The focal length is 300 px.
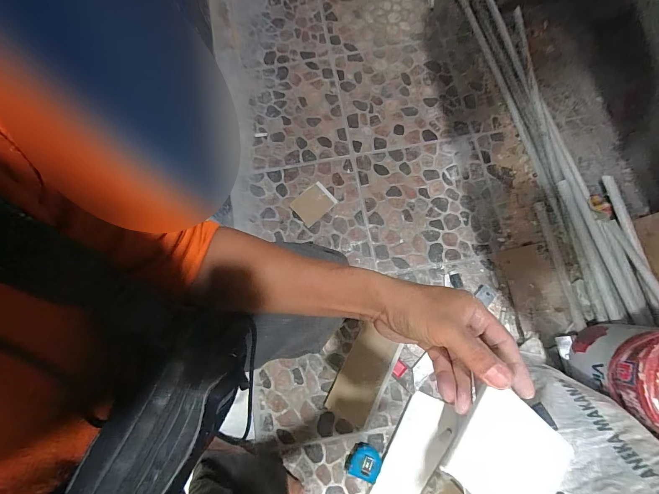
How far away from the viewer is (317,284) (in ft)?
1.025

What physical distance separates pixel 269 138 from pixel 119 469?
0.765 m

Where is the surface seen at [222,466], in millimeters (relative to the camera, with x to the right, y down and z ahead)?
(-186, 384, 522)

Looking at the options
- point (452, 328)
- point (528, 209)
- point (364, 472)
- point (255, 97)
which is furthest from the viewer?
point (255, 97)

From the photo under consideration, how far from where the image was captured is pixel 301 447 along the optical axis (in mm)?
651

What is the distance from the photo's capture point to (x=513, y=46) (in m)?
0.883

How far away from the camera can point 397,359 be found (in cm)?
66.3

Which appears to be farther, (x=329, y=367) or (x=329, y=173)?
(x=329, y=173)

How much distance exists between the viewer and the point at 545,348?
644mm

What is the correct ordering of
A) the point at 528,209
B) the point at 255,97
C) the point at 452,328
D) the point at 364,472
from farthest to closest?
1. the point at 255,97
2. the point at 528,209
3. the point at 364,472
4. the point at 452,328

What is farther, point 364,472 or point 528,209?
point 528,209

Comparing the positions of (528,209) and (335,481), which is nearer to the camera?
(335,481)

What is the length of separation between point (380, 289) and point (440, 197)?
0.564m

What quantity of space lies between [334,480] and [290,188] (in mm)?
680

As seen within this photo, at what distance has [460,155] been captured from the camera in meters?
0.802

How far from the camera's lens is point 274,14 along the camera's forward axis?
94.0 centimetres

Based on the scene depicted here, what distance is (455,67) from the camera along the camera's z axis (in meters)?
0.875

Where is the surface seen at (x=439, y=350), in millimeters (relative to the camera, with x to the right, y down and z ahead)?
(108, 101, 293)

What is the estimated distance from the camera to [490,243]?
0.736 metres

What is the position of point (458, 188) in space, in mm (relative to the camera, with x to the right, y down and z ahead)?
(337, -154, 779)

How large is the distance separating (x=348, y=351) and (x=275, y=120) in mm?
643

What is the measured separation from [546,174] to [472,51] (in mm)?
453

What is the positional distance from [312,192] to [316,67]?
39.5cm
